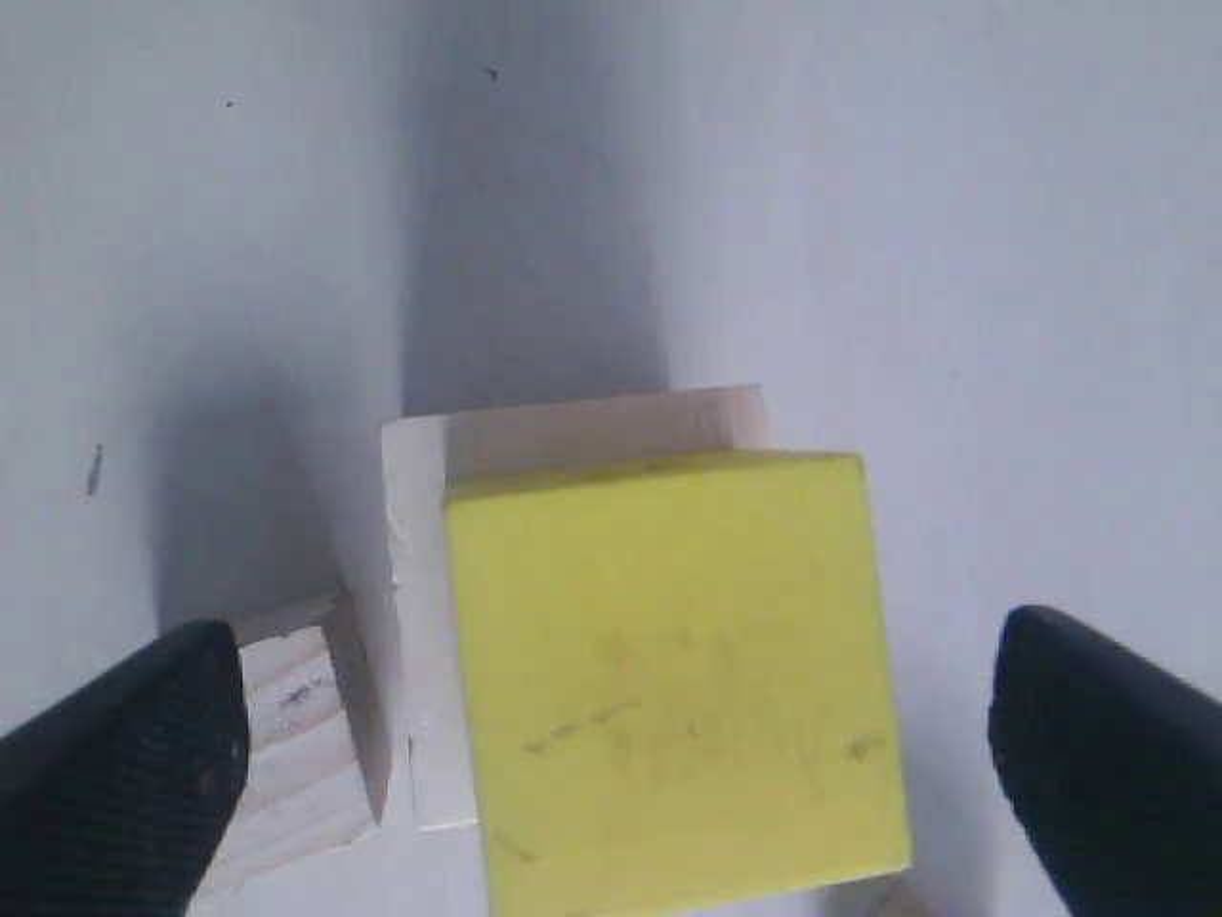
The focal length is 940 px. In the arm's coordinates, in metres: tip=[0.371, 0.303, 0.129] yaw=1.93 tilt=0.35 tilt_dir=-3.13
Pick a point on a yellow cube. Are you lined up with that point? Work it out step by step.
Yellow cube: pixel (684, 736)
Going straight down, the gripper lands at: (611, 667)
Gap right in the picture ≈ 0.010 m
Gap up in the picture ≈ -0.010 m
Picture right, in the arm's axes = (cos(yaw), sin(yaw)) = (cos(1.93), sin(1.93)) = (-0.352, 0.936)
Picture up, in the arm's axes = (-sin(yaw), cos(yaw)) = (-0.936, -0.352)
Move = gap right × picture right + gap up × picture up = 0.010 × (-0.352, 0.936) + (-0.010) × (-0.936, -0.352) = (0.006, 0.013) m
Target = tip + move = (0.371, 0.303) + (0.006, 0.013) = (0.377, 0.316) m
Length of the move = √(0.006² + 0.013²) = 0.014 m
Lined up (within 0.02 m)? 0.014 < 0.02, so yes
